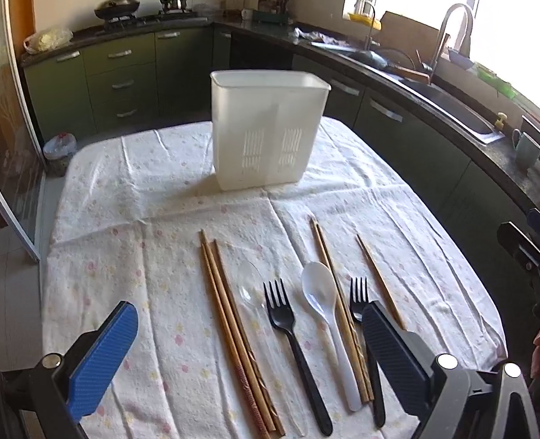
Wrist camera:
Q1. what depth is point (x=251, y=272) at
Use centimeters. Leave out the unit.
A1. 29.7

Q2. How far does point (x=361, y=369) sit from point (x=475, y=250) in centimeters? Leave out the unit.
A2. 60.6

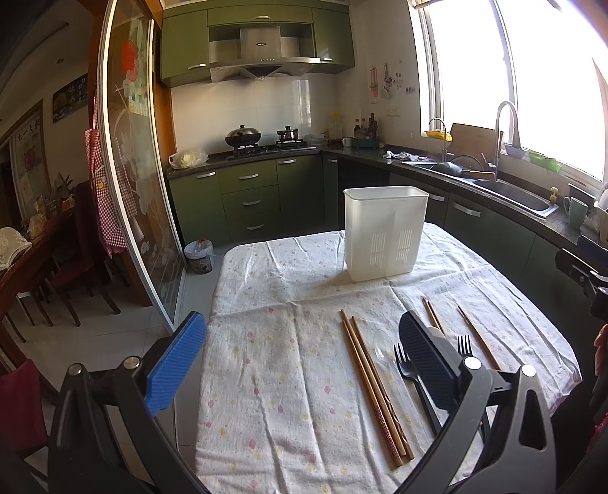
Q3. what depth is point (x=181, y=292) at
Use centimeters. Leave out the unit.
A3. 151.2

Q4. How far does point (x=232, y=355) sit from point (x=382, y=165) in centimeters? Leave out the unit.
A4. 117.2

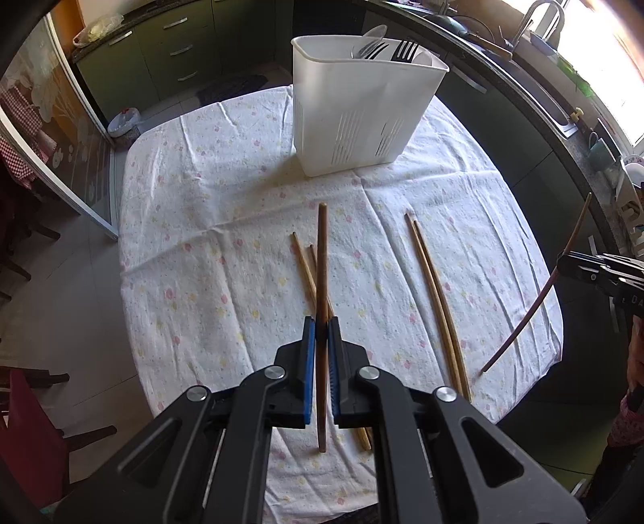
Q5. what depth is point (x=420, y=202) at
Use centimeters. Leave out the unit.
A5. 28.7

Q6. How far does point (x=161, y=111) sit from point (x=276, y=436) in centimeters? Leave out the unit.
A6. 197.0

